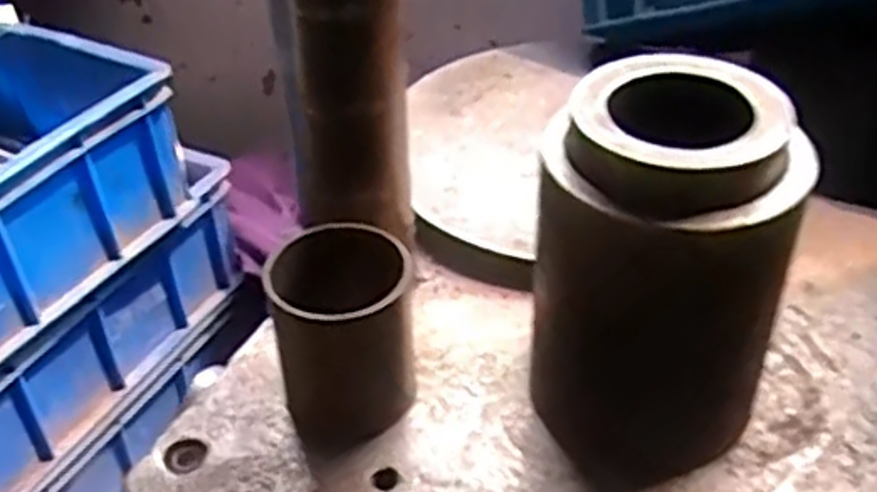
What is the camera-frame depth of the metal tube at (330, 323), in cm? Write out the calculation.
Edge pixels: (339, 223), (339, 451)
True size across the view ≈ 11.6 cm
Apparent size = 451 − 223 = 228 px
Focal length ≈ 980 px
Depth = focal length × true size ÷ apparent size = 980 × 11.6 ÷ 228 = 49.9 cm
